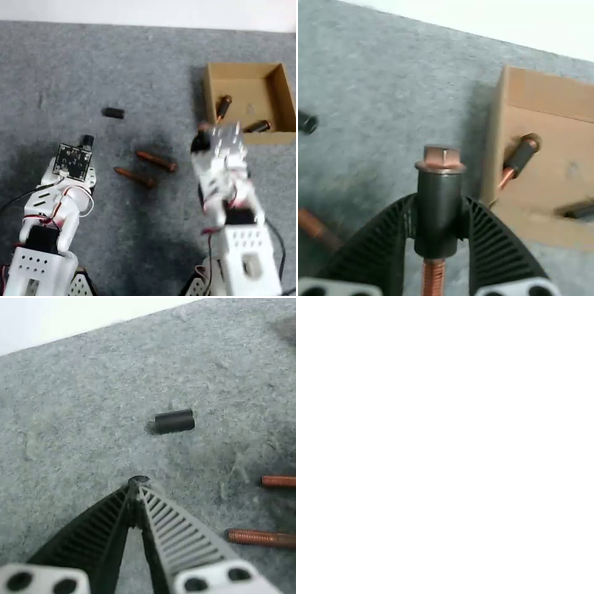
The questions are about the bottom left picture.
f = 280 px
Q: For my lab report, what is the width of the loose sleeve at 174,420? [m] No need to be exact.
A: 0.02 m
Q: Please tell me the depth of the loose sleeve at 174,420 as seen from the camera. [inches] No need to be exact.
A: 10 in
